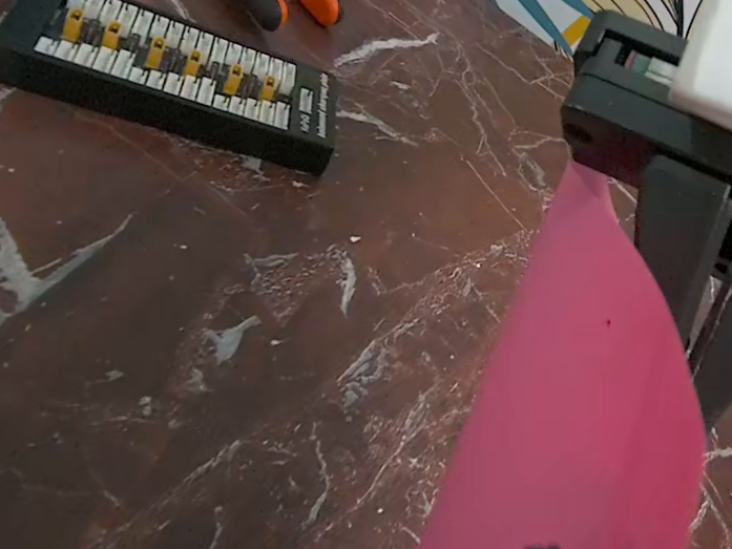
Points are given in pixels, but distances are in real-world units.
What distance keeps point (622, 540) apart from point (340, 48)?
0.444m

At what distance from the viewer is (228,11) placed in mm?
467

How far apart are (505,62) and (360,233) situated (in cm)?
28.0

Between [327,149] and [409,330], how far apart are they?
0.101 m

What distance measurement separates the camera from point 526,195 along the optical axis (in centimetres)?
46.4

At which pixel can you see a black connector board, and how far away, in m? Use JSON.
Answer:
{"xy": [167, 68], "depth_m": 0.379}

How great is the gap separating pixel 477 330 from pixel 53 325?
0.567ft

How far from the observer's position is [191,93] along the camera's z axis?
37.4cm

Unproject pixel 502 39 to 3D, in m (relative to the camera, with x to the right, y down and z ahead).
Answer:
(0.119, -0.197, 0.615)

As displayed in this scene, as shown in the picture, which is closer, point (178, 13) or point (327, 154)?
point (327, 154)

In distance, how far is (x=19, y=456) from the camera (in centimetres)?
26.5

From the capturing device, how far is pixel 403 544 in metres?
0.283

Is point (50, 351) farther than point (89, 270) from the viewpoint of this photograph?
No

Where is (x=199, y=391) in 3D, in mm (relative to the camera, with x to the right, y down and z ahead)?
(-54, 37, 297)

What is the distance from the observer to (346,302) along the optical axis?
0.348 m

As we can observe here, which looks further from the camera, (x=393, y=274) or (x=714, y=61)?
(x=393, y=274)

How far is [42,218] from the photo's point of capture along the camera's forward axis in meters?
0.323

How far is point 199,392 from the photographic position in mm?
297
